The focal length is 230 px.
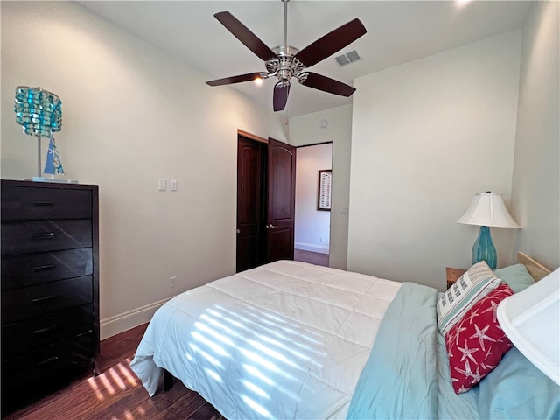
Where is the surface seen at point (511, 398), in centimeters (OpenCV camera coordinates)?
(68, 55, 68)

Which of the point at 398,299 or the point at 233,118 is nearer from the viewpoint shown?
the point at 398,299

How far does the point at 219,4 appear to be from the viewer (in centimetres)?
181

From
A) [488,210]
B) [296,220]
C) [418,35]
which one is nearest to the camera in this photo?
[488,210]

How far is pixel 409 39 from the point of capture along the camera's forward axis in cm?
218

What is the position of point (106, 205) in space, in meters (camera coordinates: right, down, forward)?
(-1.54, -0.04, 2.05)

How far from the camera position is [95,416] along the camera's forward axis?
1350 millimetres

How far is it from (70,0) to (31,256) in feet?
6.41

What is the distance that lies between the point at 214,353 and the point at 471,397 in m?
1.03

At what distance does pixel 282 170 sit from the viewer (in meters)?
3.95

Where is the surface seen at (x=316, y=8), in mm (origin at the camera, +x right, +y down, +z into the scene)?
(284, -1576, 1809)

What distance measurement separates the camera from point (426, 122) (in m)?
2.47

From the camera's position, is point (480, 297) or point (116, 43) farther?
point (116, 43)

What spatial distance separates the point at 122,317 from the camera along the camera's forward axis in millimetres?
2195

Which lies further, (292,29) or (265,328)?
(292,29)

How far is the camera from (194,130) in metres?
2.74

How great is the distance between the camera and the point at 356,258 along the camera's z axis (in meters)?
2.93

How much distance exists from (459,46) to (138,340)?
4.12m

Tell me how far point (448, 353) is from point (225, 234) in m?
2.69

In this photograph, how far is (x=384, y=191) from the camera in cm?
274

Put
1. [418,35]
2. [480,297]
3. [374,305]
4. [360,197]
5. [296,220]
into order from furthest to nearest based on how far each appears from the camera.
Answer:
1. [296,220]
2. [360,197]
3. [418,35]
4. [374,305]
5. [480,297]

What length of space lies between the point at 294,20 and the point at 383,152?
164 centimetres

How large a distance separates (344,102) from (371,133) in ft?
3.38
